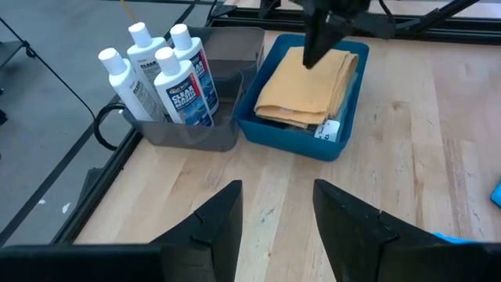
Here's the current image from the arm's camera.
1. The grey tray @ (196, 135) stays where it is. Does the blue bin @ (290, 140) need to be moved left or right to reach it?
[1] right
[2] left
2
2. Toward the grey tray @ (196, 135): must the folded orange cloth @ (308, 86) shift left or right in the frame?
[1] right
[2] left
2
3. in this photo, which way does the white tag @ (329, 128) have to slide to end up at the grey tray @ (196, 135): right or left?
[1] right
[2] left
2
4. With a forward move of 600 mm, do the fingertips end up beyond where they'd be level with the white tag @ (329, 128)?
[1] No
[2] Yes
2
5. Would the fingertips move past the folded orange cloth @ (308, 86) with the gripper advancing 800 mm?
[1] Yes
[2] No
1
